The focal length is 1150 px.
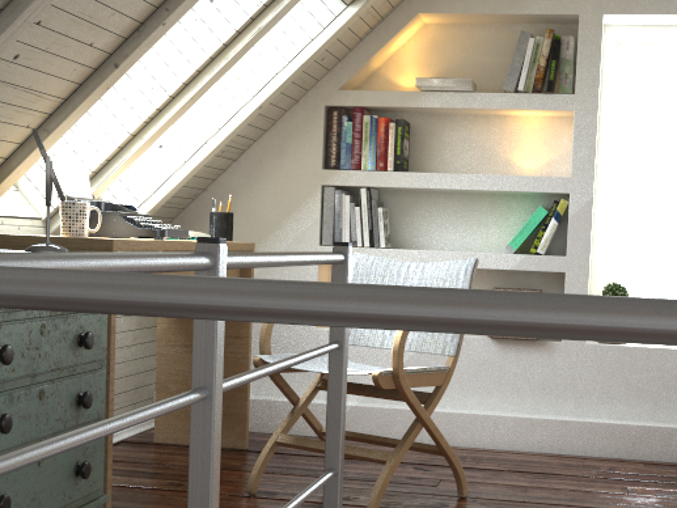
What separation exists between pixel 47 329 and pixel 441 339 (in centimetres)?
142

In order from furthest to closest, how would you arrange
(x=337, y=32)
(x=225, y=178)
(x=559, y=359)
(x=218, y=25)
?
1. (x=225, y=178)
2. (x=559, y=359)
3. (x=337, y=32)
4. (x=218, y=25)

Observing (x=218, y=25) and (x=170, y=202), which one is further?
(x=170, y=202)

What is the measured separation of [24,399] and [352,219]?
239cm

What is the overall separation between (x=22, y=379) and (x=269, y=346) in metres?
1.17

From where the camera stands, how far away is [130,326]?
4709mm

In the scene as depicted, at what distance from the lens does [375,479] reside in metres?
3.97

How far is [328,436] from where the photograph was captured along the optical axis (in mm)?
2237

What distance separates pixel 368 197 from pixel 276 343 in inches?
29.1

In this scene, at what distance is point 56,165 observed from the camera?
393 cm

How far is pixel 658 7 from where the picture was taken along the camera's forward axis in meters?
4.58

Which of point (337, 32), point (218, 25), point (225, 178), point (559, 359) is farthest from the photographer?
point (225, 178)

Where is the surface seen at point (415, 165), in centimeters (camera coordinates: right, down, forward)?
(34, -38, 500)

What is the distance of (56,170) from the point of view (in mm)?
3931

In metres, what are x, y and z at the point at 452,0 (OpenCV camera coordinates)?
(0.47, -1.03, 4.76)

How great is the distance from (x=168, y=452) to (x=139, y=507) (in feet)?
2.96

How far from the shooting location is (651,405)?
459cm

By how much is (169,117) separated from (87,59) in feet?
2.28

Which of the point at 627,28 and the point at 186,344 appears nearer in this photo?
the point at 186,344

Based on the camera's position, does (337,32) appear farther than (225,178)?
No

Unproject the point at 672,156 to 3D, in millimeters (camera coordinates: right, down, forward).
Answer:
(1433, -417, 4915)

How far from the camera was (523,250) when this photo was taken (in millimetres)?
4898

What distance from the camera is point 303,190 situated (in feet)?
16.1
